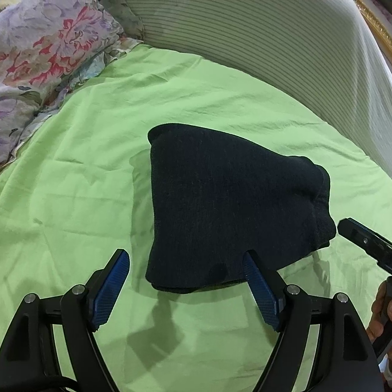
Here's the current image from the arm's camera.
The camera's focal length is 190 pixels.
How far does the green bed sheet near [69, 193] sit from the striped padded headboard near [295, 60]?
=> Around 19.8 inches
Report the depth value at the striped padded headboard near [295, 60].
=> Around 11.4 inches
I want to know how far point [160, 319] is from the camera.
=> Around 6.7 inches
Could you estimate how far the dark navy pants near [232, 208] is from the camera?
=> Around 6.5 inches
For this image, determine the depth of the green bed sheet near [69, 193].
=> Around 7.5 inches
